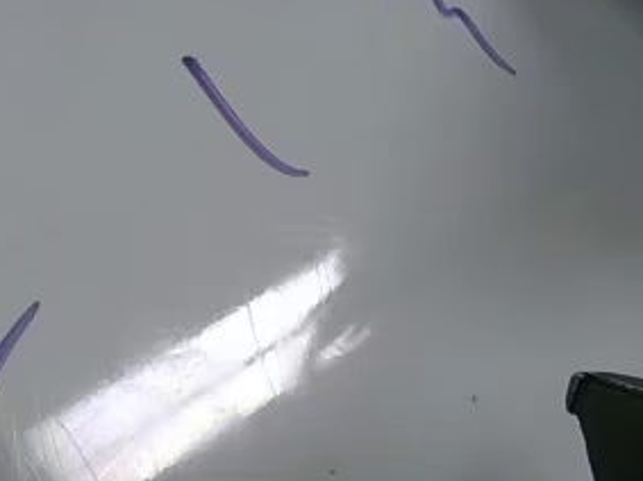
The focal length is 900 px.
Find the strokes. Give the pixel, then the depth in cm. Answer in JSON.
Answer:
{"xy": [232, 119], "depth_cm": 19.7}

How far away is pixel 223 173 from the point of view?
190 mm

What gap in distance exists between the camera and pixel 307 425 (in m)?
0.165

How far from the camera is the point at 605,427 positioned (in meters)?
0.102

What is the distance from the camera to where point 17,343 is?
0.498 feet

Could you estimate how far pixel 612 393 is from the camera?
0.101 m

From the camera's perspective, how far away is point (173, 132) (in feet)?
0.625

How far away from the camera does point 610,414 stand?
101 mm
